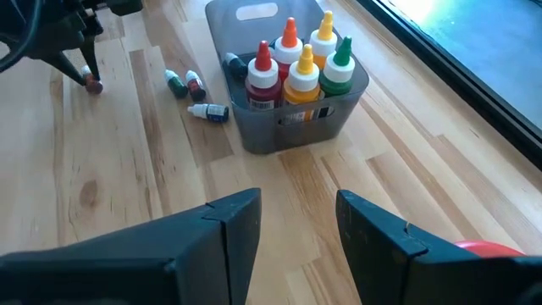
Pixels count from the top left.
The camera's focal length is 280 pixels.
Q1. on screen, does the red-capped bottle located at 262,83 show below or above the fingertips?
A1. The red-capped bottle located at 262,83 appears above the fingertips in the photo.

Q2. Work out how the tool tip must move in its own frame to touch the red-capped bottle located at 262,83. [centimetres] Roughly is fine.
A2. In the gripper's frame, the offset from the fingertips to the red-capped bottle located at 262,83 is 2 centimetres left, 3 centimetres up and 15 centimetres forward.

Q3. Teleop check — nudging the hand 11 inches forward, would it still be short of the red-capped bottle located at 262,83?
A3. No.

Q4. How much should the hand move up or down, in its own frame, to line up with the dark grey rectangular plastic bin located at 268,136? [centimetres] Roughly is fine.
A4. The TCP, moving up or down in the gripper frame to center on the dark grey rectangular plastic bin located at 268,136, needs to go 3 centimetres down.

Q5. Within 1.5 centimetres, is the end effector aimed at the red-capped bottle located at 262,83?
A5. No.

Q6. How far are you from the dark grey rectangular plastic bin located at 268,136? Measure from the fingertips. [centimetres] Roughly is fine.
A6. Around 17 centimetres to the dark grey rectangular plastic bin located at 268,136.

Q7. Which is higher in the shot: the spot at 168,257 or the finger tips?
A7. In the shot, the finger tips appear higher than the spot at 168,257.

